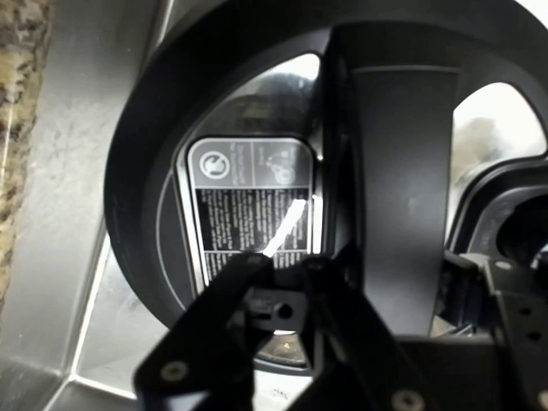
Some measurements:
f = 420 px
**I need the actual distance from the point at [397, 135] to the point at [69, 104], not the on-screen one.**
198 millimeters.

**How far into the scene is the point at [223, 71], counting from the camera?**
142 millimeters.

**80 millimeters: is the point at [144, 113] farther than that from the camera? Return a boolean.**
True

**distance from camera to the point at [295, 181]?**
159 millimeters.

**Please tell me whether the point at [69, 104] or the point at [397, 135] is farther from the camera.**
The point at [69, 104].

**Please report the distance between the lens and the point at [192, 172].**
160 millimeters.

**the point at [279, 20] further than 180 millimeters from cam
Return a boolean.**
False

